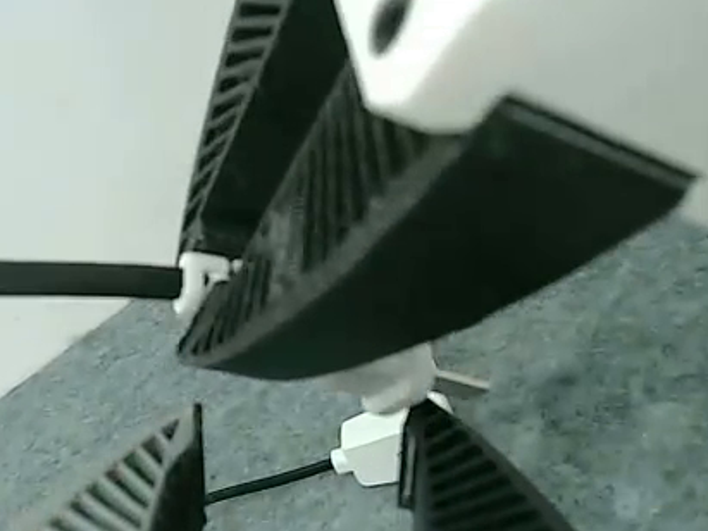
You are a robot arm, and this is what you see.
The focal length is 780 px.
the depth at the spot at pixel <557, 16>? Roughly 2.3 in.
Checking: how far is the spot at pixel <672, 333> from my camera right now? The spot at pixel <672, 333> sits about 14.5 in away.
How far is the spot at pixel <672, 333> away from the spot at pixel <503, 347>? Around 3.0 in.
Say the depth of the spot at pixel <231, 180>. Somewhere near 4.6 in.
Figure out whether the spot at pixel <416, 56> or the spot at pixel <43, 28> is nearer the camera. The spot at pixel <416, 56> is closest.
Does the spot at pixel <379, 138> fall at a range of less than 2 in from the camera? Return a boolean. false
